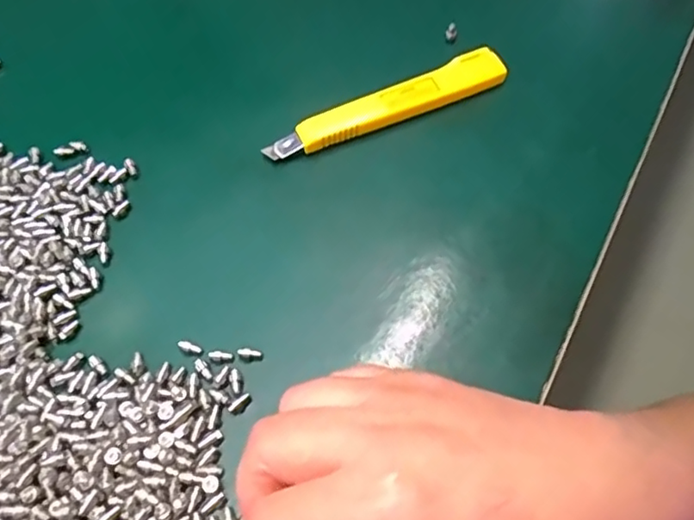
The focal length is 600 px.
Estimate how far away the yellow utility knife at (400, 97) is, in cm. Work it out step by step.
Edges: (264, 156), (503, 61)
Actual span across the line of sight ≈ 13.1 cm
Apparent span = √((503 − 264)² + (156 − 61)²) = 257 px
Depth = focal length × actual span / apparent span = 600 × 13.1 / 257 = 30.6 cm
